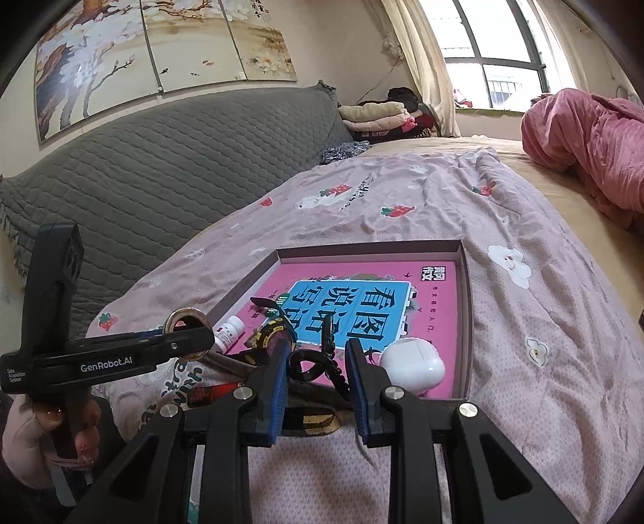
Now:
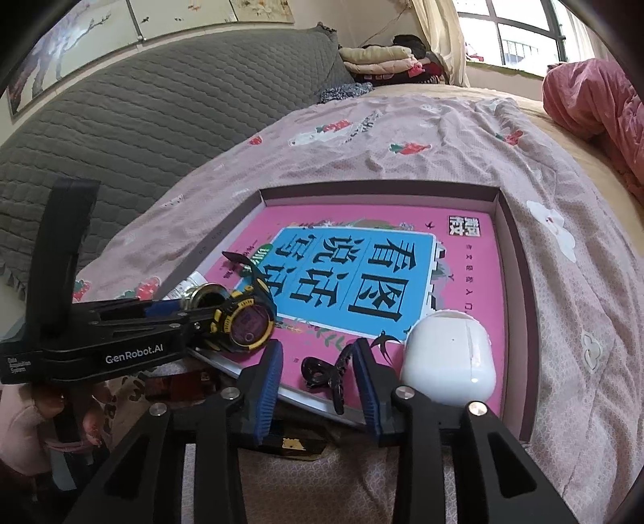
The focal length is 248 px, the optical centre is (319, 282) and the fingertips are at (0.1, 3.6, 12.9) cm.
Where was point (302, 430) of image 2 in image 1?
[317, 410]
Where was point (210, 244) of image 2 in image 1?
[239, 292]
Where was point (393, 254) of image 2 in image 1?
[378, 297]
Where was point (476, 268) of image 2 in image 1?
[438, 302]
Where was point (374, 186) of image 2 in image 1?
[366, 247]
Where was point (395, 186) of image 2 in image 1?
[383, 247]
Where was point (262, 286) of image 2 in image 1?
[287, 320]
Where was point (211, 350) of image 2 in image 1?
[247, 365]
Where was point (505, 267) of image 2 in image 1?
[463, 298]
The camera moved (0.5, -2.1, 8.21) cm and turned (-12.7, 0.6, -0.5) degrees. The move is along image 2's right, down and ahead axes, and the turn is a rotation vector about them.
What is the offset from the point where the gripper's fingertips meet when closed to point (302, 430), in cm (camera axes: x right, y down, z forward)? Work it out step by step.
In image 1: (317, 410)
Lens distortion: significant, but it mostly cancels in the depth
With the camera's turn undone = (317, 410) rotated by (12.7, -0.6, 0.5) degrees = (314, 347)
Parallax in y = 347 − 430 = -83 px
Pixels from centre = 347 − 282 = 65 px
Depth = (focal length × move down − pixels from centre × move ahead) / parallax = (248 × (-2.1) − 65 × 8.21) / (-83) = (-520.8 − 533.65) / (-83) = -1054.45 / (-83) = 12.7 cm
Right of the camera ≈ -1.0 cm
Down from the camera ≈ 8.7 cm
From the fingertips = (right, down, depth) − fingertips = (-1.0, 8.7, 12.7) − (0.1, 3.6, 12.9) = (-1.1, 5.1, -0.2) cm
Is that point where the fingertips would close? no
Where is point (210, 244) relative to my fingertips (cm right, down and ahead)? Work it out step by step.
In image 1: (239, 292)
Lens distortion: too large to triangulate
Estimated depth ≈ 27.1 cm
Right of the camera ≈ -13.0 cm
Down from the camera ≈ -4.5 cm
From the fingertips = (right, down, depth) − fingertips = (-13.0, -4.5, 27.1) − (0.1, 3.6, 12.9) = (-13.1, -8.1, 14.2) cm
Is that point where the fingertips would close? no
